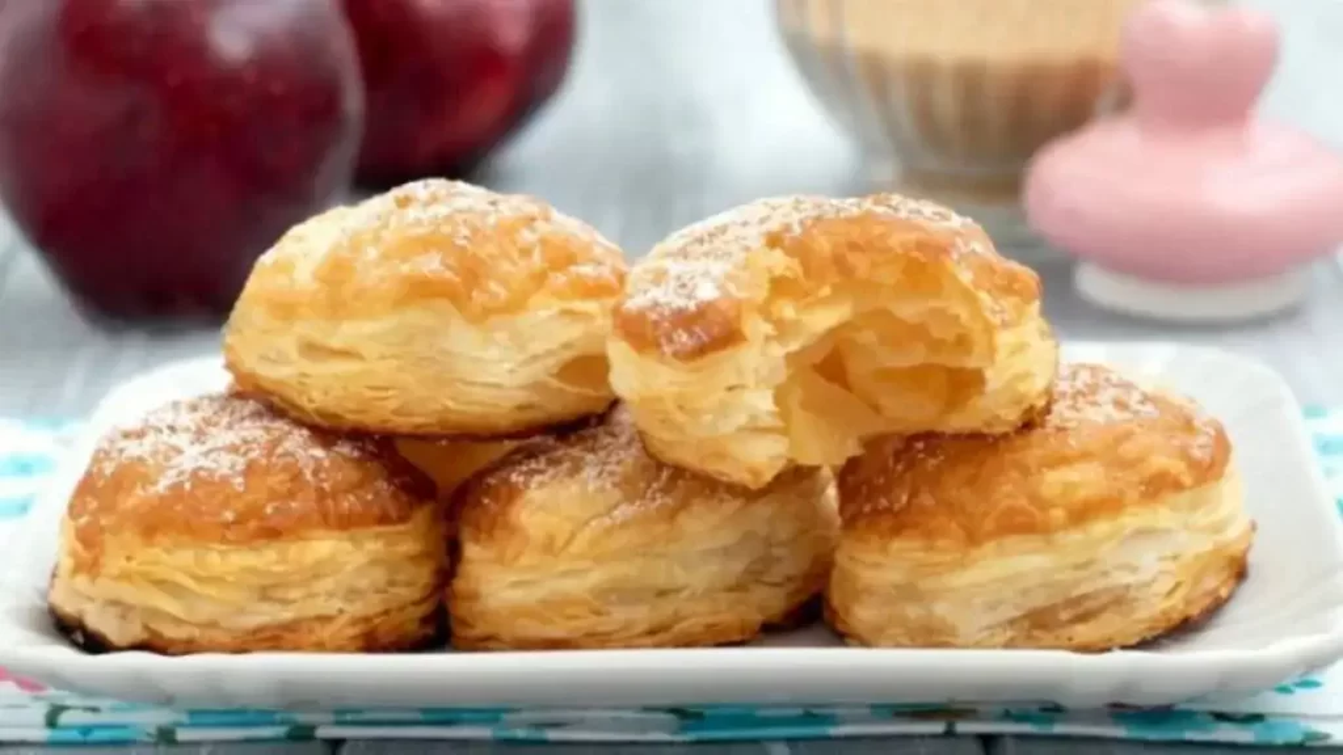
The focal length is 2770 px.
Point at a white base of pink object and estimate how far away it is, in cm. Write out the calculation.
Pixel: (1191, 298)
Opposite edges: (1078, 291), (1304, 298)
Span in pixels = √((1304 − 1078)² + (298 − 291)²) = 226 px
Real span ≈ 5.3 cm
Distance = focal length × real span ÷ span in pixels = 2770 × 5.3 ÷ 226 = 65.0 cm
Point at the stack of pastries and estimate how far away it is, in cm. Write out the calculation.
Pixel: (645, 446)
Opposite edges: (97, 454), (1225, 446)
Span in pixels = √((1225 − 97)² + (454 − 446)²) = 1128 px
Real span ≈ 18.0 cm
Distance = focal length × real span ÷ span in pixels = 2770 × 18.0 ÷ 1128 = 44.2 cm
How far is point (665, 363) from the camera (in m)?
0.428
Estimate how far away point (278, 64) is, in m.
0.628
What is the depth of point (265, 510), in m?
0.438
